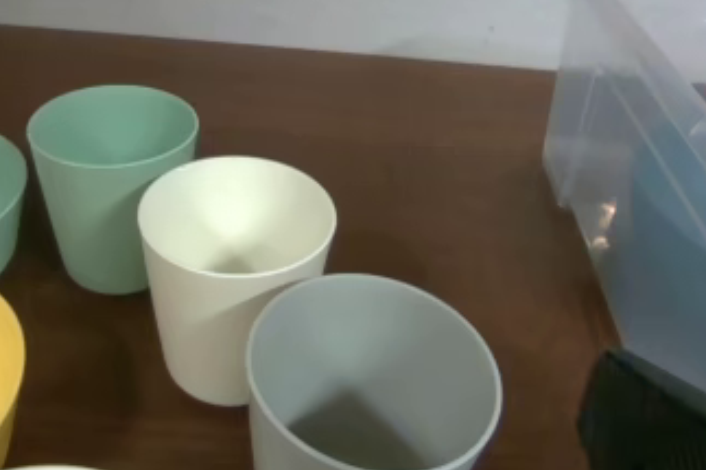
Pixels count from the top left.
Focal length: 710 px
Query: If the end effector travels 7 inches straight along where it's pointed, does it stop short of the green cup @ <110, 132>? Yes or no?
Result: Yes.
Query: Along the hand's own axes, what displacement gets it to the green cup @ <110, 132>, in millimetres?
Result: 74 to the left; 87 down; 265 forward
